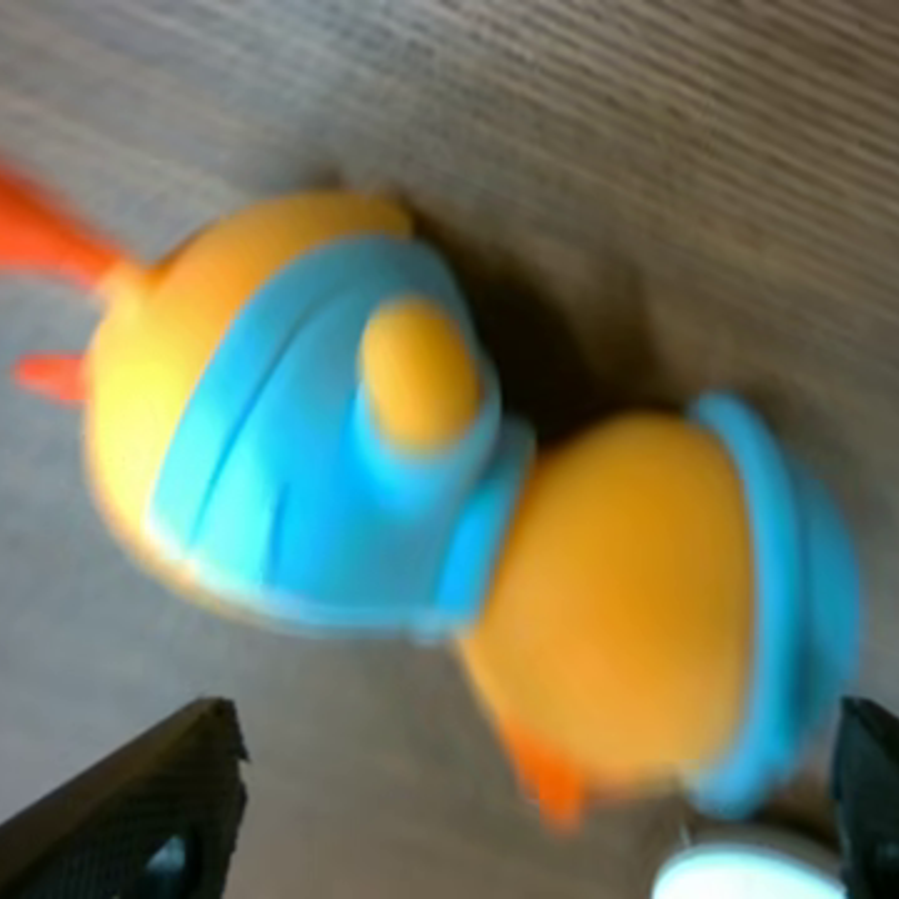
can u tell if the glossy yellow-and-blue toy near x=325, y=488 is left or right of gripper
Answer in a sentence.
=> The glossy yellow-and-blue toy near x=325, y=488 lies to the gripper's left.
